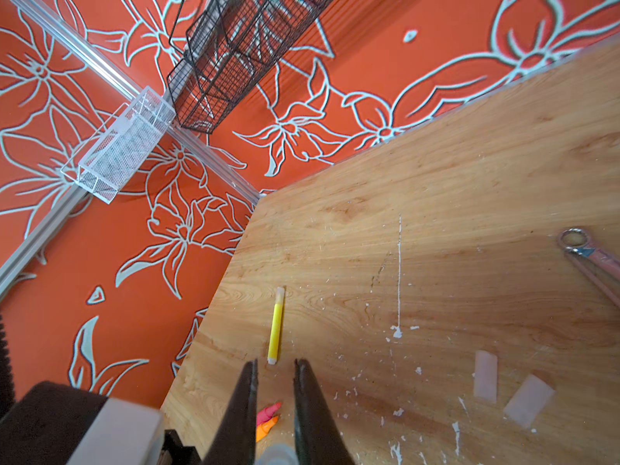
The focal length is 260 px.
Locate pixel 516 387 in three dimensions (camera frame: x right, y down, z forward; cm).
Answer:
(16.8, 12.0, 24.4)

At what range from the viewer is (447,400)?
26.7 cm

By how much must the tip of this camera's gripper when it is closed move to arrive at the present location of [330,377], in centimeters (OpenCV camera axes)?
(3.8, 13.2, 26.3)

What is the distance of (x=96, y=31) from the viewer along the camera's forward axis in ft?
1.858

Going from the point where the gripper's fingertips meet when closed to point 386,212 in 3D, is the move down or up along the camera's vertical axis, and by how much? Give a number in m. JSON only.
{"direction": "up", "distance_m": 0.079}

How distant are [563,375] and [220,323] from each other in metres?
0.582

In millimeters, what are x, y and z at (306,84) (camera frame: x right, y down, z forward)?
(-11, -293, 546)

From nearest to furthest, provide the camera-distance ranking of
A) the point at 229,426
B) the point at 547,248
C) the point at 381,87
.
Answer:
the point at 229,426 → the point at 547,248 → the point at 381,87

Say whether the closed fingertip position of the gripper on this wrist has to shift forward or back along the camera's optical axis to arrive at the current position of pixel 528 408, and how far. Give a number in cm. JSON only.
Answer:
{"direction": "forward", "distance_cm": 13.1}

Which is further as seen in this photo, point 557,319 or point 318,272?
point 318,272

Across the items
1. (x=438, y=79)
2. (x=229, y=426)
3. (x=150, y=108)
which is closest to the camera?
(x=229, y=426)

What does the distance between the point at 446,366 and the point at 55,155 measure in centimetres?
84.9

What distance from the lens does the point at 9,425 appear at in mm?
67

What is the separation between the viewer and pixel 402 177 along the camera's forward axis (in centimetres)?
47.2

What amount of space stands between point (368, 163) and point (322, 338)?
1.122 feet

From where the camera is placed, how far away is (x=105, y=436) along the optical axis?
0.075 m

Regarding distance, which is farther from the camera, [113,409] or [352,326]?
[352,326]

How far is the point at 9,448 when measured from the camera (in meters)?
0.064

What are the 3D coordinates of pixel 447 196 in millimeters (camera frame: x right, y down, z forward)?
(188, -48, 390)

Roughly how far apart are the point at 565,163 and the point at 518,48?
0.209m

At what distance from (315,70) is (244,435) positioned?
0.574 metres

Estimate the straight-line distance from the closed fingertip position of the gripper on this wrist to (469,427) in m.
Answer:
0.239

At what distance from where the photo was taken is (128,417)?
0.268 feet

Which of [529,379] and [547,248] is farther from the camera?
[547,248]

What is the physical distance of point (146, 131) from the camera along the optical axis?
1.902 ft

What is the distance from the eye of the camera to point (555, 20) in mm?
382

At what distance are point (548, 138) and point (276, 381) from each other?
41.3 cm
